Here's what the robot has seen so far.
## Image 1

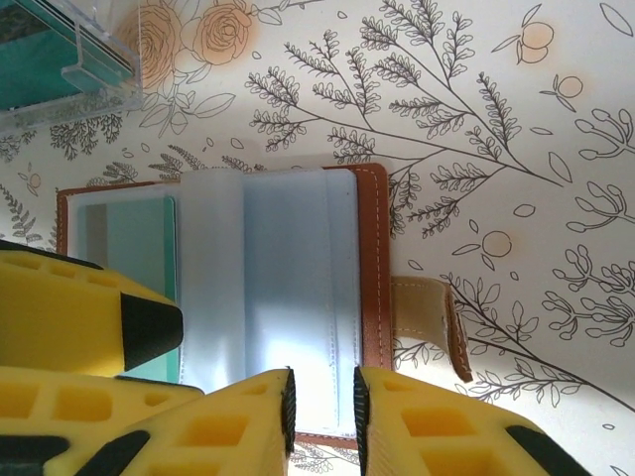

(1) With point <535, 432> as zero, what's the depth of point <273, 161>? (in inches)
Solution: approximately 3.7 inches
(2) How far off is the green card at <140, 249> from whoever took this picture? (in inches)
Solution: approximately 6.4 inches
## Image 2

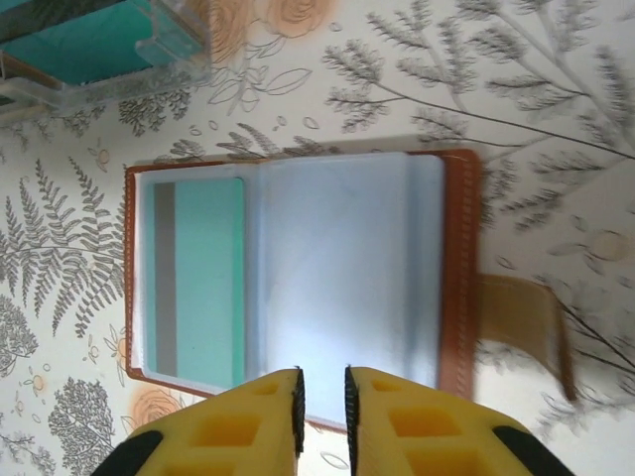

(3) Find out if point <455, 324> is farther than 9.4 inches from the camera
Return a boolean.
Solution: false
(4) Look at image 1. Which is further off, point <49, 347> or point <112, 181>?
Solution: point <112, 181>
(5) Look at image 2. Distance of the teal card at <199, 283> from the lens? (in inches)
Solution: approximately 6.5 inches
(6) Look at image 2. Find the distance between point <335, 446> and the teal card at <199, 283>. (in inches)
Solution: approximately 3.4 inches
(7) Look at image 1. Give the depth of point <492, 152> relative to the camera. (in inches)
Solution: approximately 5.1 inches
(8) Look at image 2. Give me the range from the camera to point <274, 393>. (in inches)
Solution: approximately 3.0 inches
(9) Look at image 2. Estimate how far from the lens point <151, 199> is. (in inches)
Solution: approximately 6.8 inches
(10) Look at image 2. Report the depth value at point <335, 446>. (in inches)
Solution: approximately 6.0 inches
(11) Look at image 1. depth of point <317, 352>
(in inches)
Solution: approximately 5.5 inches
